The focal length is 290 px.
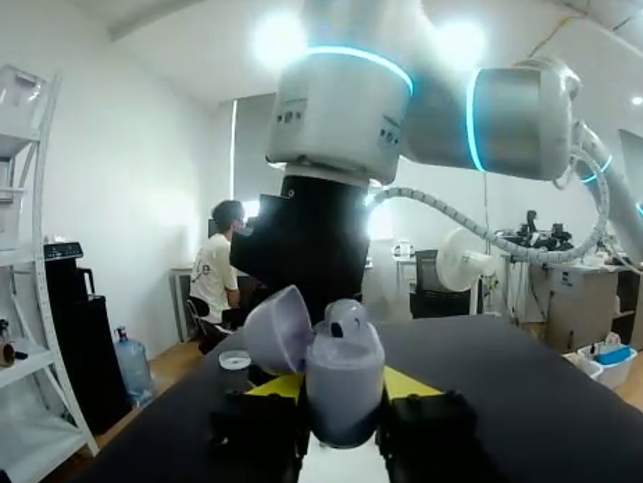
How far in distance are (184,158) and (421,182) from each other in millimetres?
2343

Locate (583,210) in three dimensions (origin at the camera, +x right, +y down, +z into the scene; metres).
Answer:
(2.886, -0.405, 2.255)

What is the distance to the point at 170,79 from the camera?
2.198 meters

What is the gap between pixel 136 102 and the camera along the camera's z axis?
72.24 inches

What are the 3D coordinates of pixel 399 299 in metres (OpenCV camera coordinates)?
(0.699, 0.518, 2.538)

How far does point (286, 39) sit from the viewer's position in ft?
6.312

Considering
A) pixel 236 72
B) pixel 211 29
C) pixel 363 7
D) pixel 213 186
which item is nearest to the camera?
pixel 363 7

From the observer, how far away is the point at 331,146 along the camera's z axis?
0.161 metres

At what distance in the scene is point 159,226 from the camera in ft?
7.261

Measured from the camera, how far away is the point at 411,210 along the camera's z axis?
2.721 meters

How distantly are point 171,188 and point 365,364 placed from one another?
2.723 meters

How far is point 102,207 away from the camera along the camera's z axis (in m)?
1.604

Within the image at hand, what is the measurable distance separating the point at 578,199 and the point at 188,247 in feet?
13.592

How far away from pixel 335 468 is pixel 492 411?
21.3cm

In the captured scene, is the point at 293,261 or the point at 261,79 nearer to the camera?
the point at 293,261

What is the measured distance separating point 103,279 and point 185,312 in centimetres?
93.8

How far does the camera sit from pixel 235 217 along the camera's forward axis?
183.5cm

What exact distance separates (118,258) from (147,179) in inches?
27.56

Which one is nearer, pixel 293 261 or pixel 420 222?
pixel 293 261

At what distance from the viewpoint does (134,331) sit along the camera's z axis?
1819 mm

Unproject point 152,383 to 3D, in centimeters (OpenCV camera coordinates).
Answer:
(-109.4, 87.4, 146.5)

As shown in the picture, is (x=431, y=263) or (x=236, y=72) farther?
(x=236, y=72)

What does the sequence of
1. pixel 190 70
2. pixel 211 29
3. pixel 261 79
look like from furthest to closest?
pixel 261 79 > pixel 190 70 > pixel 211 29
